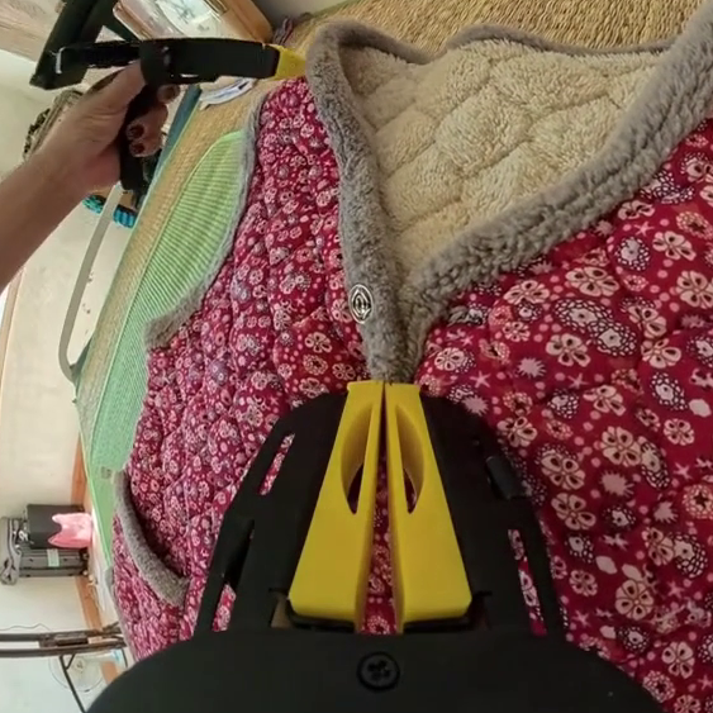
Question: How far away does the spot at pixel <493, 164> sit from the point where this was shot?
A) 14.6 cm
B) 26.1 cm
Answer: A

Question: I want to know how far the spot at pixel <275, 269> is from the spot at pixel <493, 164>.
A) 4.4 cm
B) 13.5 cm
C) 7.7 cm
D) 2.5 cm
Answer: B

Question: What's the camera's distance to the spot at pixel <324, 336>?
A) 17.8 cm
B) 54.2 cm
C) 10.2 cm
D) 31.1 cm
Answer: A

Question: Is the spot at pixel <275, 269> more distant from the camera than 30 cm?
A) No
B) Yes
Answer: A

Question: Can you tell how far the spot at pixel <226, 157> is from the camera?
A) 25.9 cm
B) 59.6 cm
C) 39.3 cm
D) 17.1 cm
Answer: C

Question: How far into the scene is the spot at pixel <313, 233>, counting from the camera?
A) 38.7 cm
B) 20.2 cm
Answer: B

Question: Depth to the spot at pixel <283, 384>, please.
A) 18.4 cm
B) 145.7 cm
C) 36.7 cm
D) 73.1 cm
Answer: A

